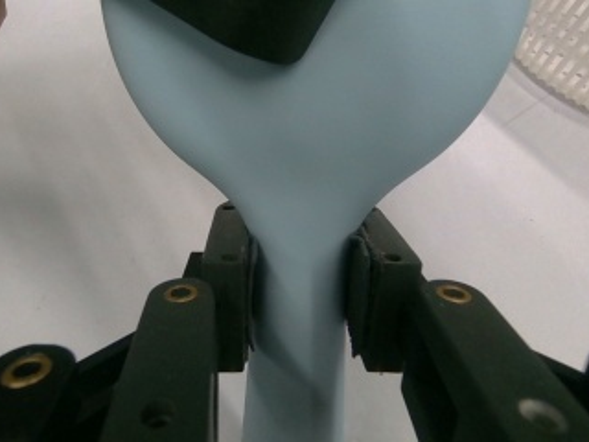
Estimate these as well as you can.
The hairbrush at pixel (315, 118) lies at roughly 7 centimeters from the camera.
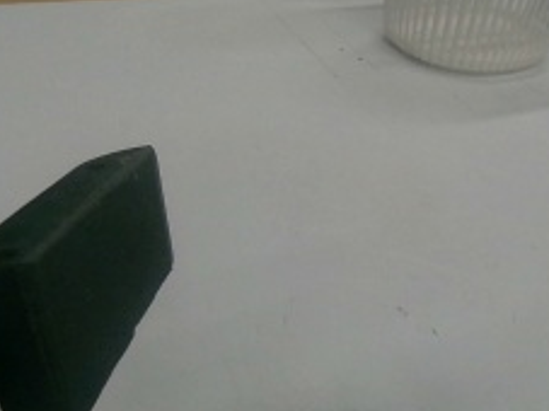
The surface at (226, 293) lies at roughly 19 centimeters from the camera.
